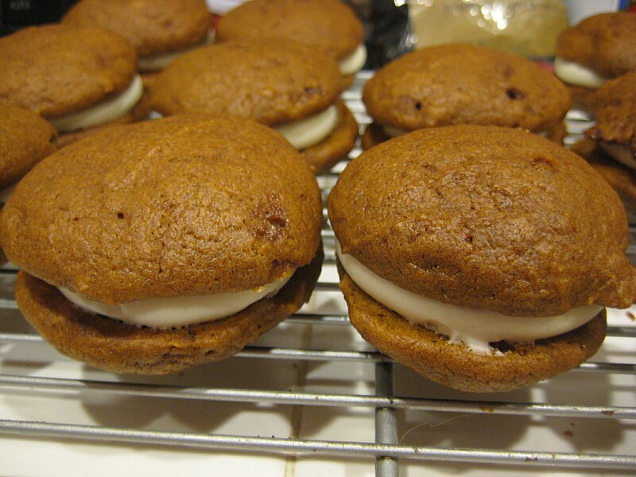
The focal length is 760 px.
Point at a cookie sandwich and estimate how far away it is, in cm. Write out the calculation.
Pixel: (263, 93)
Edge pixels: (164, 69), (354, 118)
Size in the image = √((354 − 164)² + (118 − 69)²) = 196 px
True size ≈ 6.7 cm
Distance from the camera = focal length × true size / size in the image = 760 × 6.7 / 196 = 26.0 cm
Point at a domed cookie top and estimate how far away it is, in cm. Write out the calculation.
Pixel: (464, 91)
Edge pixels: (364, 87), (568, 94)
Size in the image = √((568 − 364)² + (94 − 87)²) = 204 px
True size ≈ 6.6 cm
Distance from the camera = focal length × true size / size in the image = 760 × 6.6 / 204 = 24.6 cm
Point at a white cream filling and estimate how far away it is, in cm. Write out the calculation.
Pixel: (463, 316)
Edge pixels: (341, 263), (584, 323)
Size in the image = √((584 − 341)² + (323 − 263)²) = 250 px
True size ≈ 6.1 cm
Distance from the camera = focal length × true size / size in the image = 760 × 6.1 / 250 = 18.5 cm
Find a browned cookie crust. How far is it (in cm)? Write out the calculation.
Pixel: (154, 341)
Edge pixels: (40, 331), (307, 298)
Size in the image = √((307 − 40)² + (331 − 298)²) = 269 px
True size ≈ 6.9 cm
Distance from the camera = focal length × true size / size in the image = 760 × 6.9 / 269 = 19.5 cm
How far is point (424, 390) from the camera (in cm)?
21.1
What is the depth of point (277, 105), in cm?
25.2
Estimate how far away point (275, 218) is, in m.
0.19
